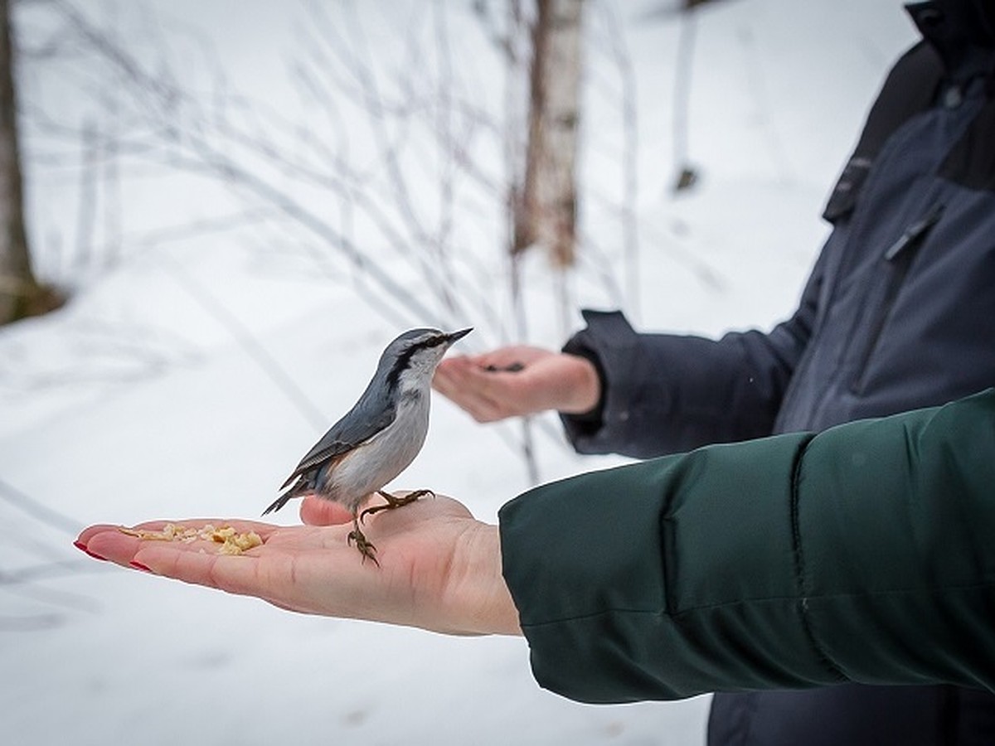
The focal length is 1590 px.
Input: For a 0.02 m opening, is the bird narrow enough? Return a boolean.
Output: false
